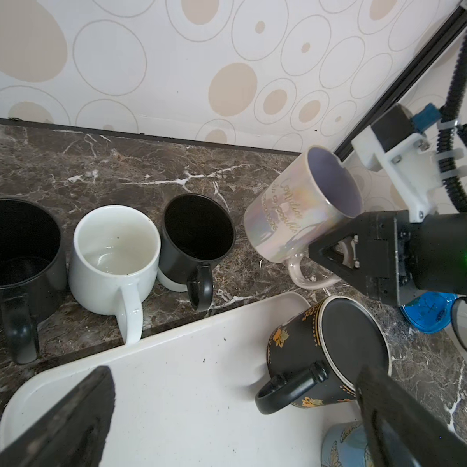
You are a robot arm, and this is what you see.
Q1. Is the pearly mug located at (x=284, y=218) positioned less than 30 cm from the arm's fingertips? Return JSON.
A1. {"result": true}

